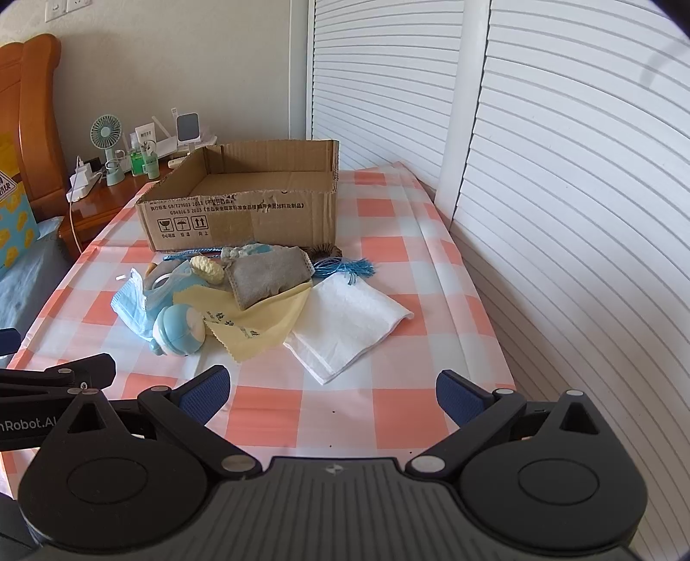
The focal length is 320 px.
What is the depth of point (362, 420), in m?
0.225
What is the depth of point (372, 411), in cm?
23.2
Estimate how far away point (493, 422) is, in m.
0.073
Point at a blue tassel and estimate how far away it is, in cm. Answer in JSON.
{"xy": [324, 267], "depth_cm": 34.4}
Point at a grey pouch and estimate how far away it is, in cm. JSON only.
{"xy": [257, 277], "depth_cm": 31.6}
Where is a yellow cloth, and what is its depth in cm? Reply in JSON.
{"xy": [259, 328], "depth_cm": 28.8}
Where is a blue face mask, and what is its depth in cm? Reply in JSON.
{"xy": [140, 320], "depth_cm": 26.5}
